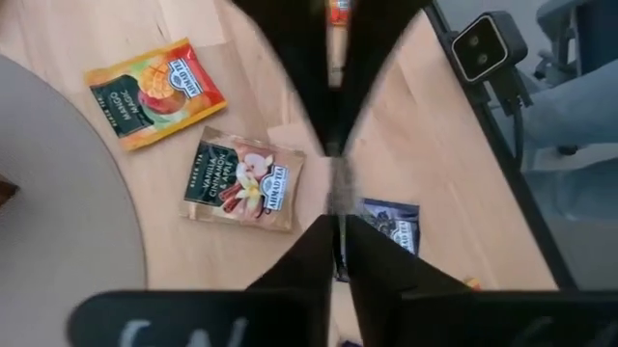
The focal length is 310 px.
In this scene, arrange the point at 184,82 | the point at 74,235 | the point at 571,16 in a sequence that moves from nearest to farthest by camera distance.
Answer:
the point at 74,235, the point at 184,82, the point at 571,16

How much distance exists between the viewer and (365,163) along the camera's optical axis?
9.91 inches

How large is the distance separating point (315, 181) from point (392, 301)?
17.7 cm

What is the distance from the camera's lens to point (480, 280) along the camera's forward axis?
251 millimetres

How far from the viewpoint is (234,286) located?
205 millimetres

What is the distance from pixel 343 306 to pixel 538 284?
0.178 meters

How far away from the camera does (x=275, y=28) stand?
0.083 metres

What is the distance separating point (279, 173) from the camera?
228 mm

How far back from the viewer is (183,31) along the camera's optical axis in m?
0.241

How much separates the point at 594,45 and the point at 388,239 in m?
1.222

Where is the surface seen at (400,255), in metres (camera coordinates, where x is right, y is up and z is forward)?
(0.021, -0.019, 0.073)

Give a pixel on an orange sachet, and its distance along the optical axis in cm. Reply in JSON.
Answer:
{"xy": [154, 92], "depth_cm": 22.0}

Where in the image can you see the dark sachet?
(337,209)

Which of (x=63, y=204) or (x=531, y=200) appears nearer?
(x=63, y=204)

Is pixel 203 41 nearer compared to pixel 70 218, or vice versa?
pixel 70 218

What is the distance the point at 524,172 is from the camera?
291 millimetres

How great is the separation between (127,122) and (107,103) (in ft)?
0.064

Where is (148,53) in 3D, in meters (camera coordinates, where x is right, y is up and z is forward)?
(-0.120, 0.090, 0.227)

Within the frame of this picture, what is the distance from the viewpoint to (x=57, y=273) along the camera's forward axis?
0.182 m
